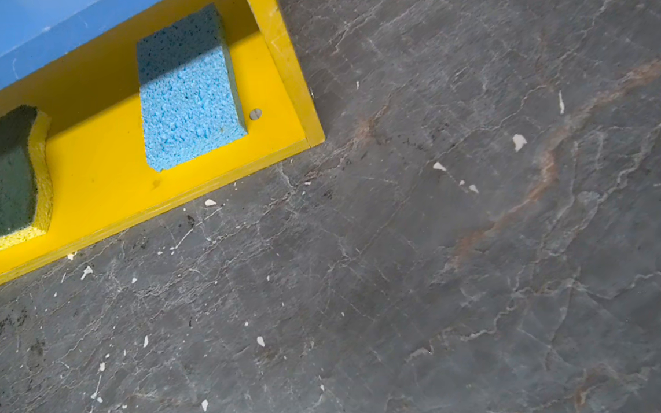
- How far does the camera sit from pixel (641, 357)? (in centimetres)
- 19.6 cm.
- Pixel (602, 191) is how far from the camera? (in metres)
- 0.230 m.
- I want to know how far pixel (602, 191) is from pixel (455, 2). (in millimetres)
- 161 mm.
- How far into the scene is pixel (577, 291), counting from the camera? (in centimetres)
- 21.2 cm.
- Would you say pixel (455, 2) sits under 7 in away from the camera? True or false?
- False.
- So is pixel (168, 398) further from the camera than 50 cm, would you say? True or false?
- False.
